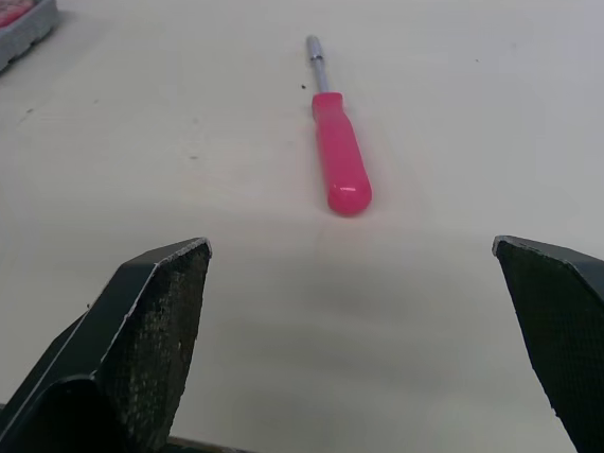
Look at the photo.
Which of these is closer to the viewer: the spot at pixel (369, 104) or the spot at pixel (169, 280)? the spot at pixel (169, 280)
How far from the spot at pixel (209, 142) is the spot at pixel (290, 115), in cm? 4.9 cm
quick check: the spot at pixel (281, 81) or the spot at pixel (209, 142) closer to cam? the spot at pixel (209, 142)
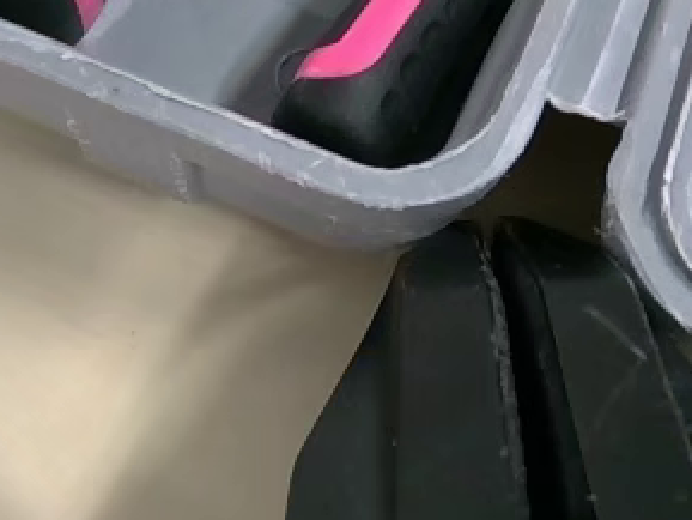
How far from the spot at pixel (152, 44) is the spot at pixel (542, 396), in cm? 5.7 cm
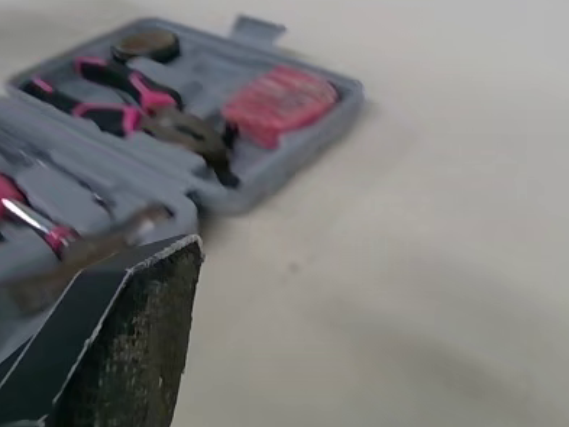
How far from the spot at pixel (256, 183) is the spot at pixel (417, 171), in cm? 7.9 cm
